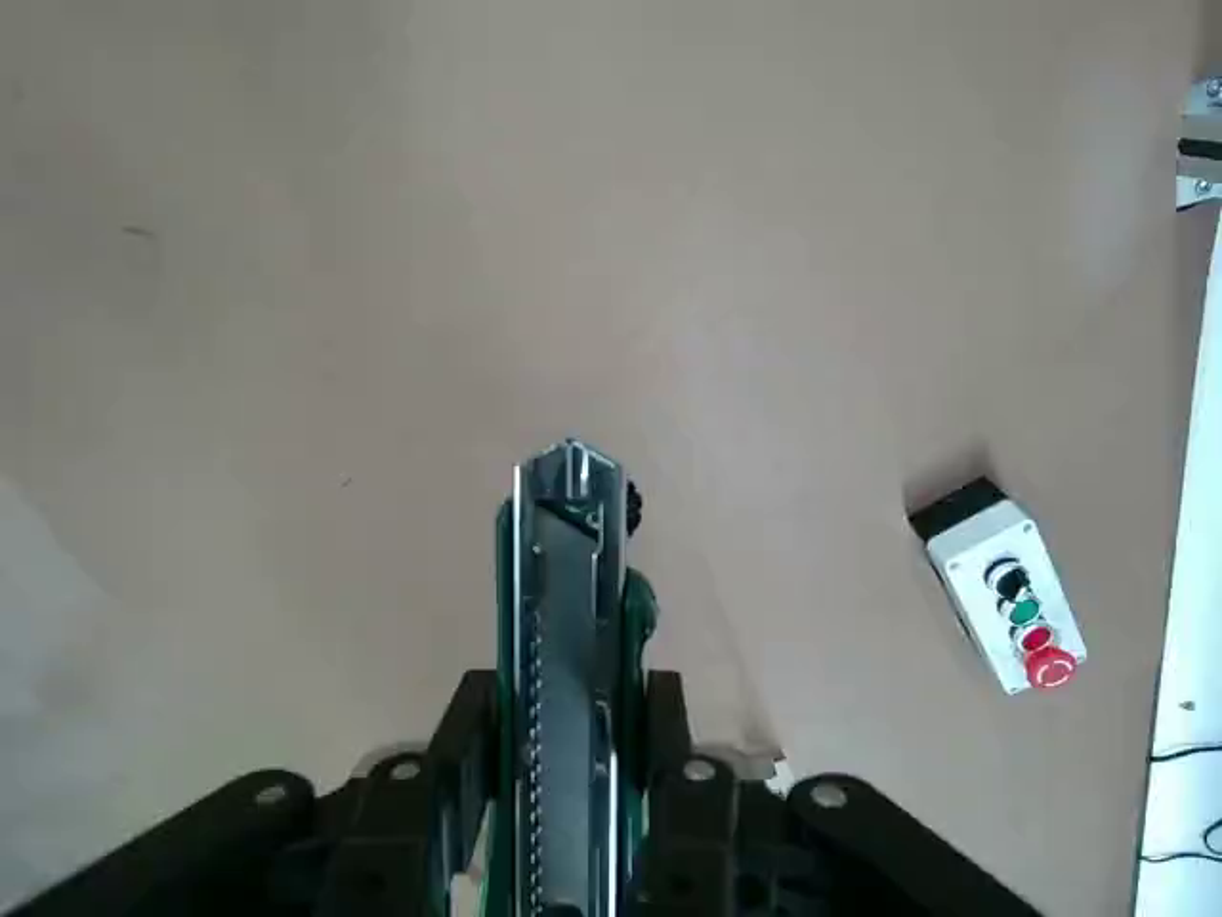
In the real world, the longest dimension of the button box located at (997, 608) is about 17.7 cm.
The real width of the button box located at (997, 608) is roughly 7.6 cm.
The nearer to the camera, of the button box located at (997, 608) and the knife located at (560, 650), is the knife.
